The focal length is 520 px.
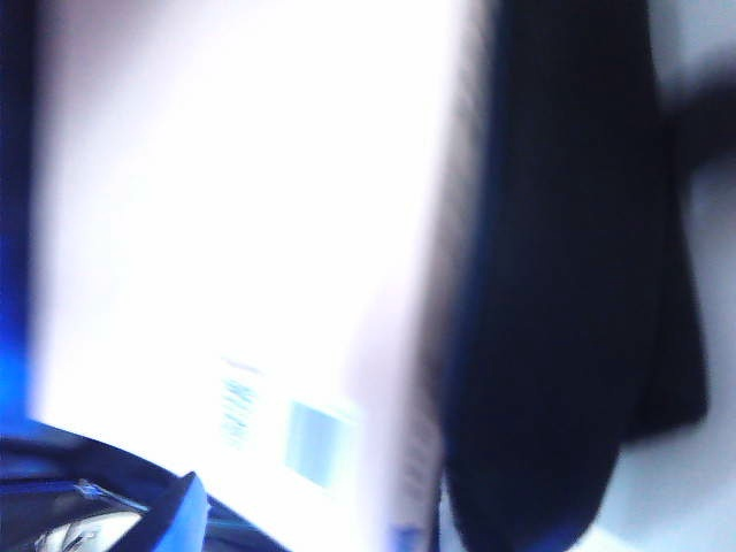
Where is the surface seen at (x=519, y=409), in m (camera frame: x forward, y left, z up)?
(0.124, -0.034, -0.032)

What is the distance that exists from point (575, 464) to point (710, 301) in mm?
47

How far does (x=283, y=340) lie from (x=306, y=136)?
0.060 metres

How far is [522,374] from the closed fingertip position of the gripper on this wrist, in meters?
0.053

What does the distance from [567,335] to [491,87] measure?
6.0 cm

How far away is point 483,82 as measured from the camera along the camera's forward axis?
0.406 ft

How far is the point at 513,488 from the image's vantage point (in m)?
0.126

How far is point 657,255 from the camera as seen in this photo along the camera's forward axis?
119 mm

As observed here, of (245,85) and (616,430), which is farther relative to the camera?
(245,85)

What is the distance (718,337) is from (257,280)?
119 millimetres

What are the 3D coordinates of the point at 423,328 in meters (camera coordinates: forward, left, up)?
(0.132, -0.012, -0.014)

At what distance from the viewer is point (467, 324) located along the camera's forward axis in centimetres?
12.7

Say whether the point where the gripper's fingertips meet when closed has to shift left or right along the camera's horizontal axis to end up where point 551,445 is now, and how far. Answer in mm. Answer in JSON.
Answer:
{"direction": "right", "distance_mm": 51}

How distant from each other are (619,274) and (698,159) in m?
0.030

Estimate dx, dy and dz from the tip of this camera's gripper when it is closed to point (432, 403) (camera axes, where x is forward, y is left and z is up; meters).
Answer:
(0.035, -0.024, 0.005)

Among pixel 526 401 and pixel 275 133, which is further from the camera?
pixel 275 133

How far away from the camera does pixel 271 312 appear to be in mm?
157

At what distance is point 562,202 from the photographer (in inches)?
4.71

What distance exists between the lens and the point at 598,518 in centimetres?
12.8

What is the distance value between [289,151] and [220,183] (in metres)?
0.028

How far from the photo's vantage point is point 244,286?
16.2 cm

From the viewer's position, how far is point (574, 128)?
120 millimetres

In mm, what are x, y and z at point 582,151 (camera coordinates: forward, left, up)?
(120, -47, 28)

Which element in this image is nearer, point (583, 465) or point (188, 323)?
point (583, 465)
